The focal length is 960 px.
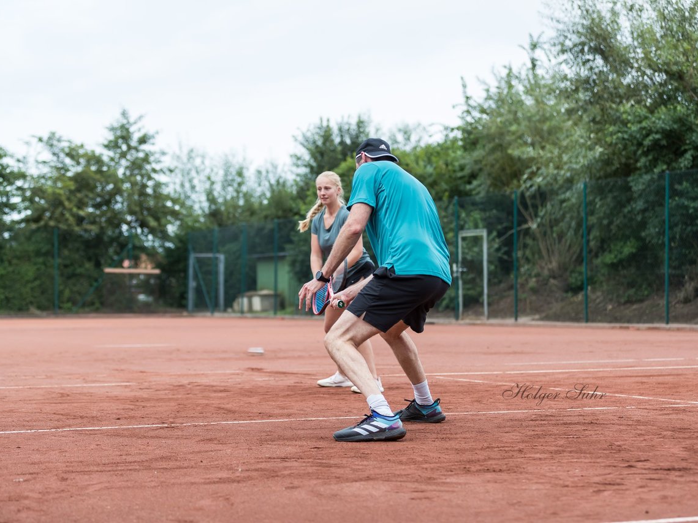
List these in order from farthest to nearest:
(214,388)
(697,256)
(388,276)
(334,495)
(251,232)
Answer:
(251,232) > (697,256) > (214,388) > (388,276) > (334,495)

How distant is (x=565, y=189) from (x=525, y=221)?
217 cm

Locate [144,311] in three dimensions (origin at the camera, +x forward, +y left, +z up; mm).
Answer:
(36380, 7686, -1881)

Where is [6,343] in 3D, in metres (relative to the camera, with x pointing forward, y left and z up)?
(16.22, 5.75, -1.38)

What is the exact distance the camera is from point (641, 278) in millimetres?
20556

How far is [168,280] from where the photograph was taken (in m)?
37.0

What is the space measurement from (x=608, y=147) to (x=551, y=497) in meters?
19.4

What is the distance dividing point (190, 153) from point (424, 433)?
56.5 metres

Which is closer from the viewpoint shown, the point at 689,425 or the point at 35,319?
the point at 689,425

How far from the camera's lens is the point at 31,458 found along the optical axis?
4842 millimetres

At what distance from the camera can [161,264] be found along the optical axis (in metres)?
37.0

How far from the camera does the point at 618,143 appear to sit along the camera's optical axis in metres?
21.5

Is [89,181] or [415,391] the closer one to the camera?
[415,391]

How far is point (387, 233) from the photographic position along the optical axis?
560 centimetres

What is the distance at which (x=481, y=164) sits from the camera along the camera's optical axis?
30512mm

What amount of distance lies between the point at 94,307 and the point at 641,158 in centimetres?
2176

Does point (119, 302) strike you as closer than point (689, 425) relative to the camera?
No

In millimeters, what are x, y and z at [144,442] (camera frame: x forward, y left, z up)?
(5315, 1126, -996)

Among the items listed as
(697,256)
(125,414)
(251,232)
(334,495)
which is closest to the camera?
(334,495)

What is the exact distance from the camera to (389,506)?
3661 mm

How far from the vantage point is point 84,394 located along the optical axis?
312 inches

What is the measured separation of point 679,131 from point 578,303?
4.63 m

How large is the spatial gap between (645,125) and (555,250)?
4.28 metres
